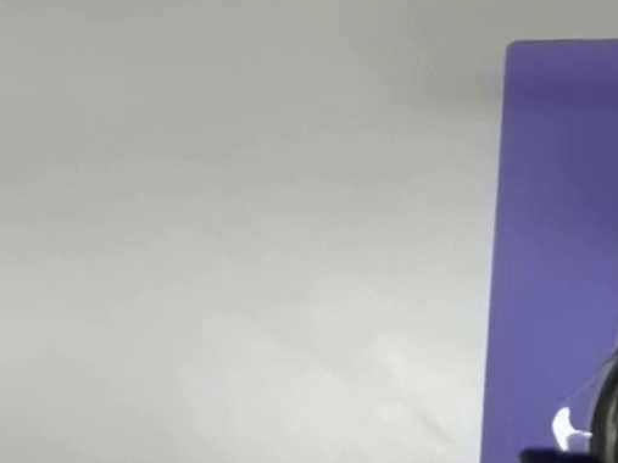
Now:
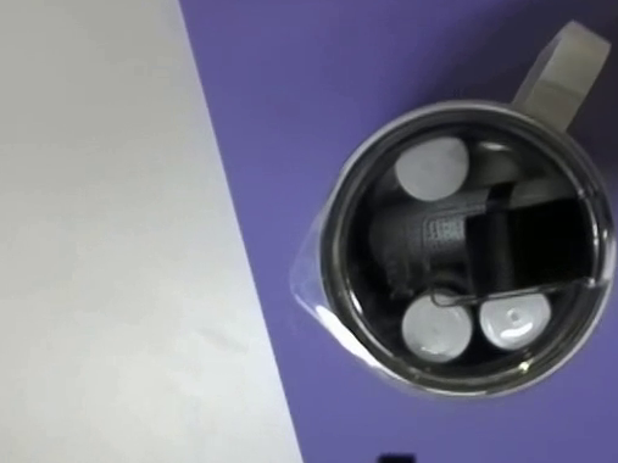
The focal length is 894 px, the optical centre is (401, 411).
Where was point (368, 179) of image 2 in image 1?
out of view
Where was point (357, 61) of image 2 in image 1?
out of view
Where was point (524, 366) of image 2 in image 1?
out of view
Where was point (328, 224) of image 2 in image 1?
out of view
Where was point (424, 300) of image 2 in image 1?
out of view
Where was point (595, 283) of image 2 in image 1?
out of view
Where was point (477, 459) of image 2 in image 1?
out of view
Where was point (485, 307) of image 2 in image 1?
out of view
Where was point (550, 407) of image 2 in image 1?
out of view
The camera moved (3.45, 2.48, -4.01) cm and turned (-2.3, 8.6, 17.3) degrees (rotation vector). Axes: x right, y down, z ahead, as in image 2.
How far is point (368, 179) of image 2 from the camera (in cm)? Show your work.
In image 1: out of view, so can't triangulate
Depth by eye ≈ 25.7 cm
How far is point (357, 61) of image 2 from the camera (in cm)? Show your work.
In image 1: out of view, so can't triangulate
Depth by eye ≈ 33.2 cm
